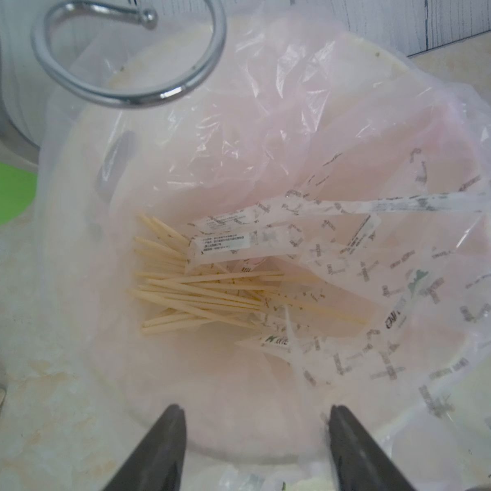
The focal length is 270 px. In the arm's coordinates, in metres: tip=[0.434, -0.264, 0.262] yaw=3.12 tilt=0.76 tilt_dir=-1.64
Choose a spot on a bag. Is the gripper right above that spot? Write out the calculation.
Bag: pixel (314, 106)
Spot straight below the gripper: (241, 367)
Error right in the image ≈ 0.042 m
Error up in the image ≈ 0.152 m
Image right, in the arm's axes = (cos(yaw), sin(yaw)) = (cos(3.12), sin(3.12)) = (-1.000, 0.022)
Image up, in the arm's axes = (-sin(yaw), cos(yaw)) = (-0.022, -1.000)
Move = error right × image right + error up × image up = 0.042 × (-1.000, 0.022) + 0.152 × (-0.022, -1.000) = (-0.045, -0.151) m
Goal = tip + move = (0.434, -0.264) + (-0.045, -0.151) = (0.389, -0.415) m
Distance to move = √((-0.045)² + (-0.151)²) = 0.158 m
Lined up (within 0.02 m)? 0.158 ≥ 0.02, so no
